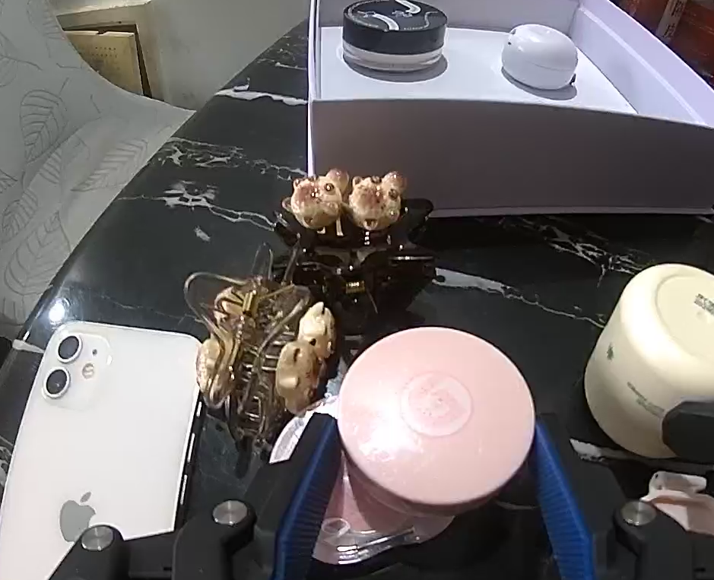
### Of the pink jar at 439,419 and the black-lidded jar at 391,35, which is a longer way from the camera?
The black-lidded jar is deeper.

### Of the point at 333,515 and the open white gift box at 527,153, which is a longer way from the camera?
The open white gift box at 527,153 is deeper.

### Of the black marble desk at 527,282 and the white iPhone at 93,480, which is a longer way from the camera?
The black marble desk is deeper.

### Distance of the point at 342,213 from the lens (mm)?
Looks like 153 millimeters.

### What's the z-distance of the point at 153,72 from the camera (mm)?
The point at 153,72 sits about 779 millimeters away.

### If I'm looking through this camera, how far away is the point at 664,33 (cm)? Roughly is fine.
Maybe 31 centimeters.

